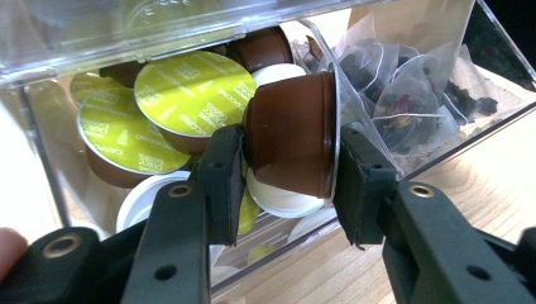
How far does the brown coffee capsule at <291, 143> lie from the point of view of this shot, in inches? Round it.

4 inches

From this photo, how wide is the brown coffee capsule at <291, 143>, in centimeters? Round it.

3 centimeters

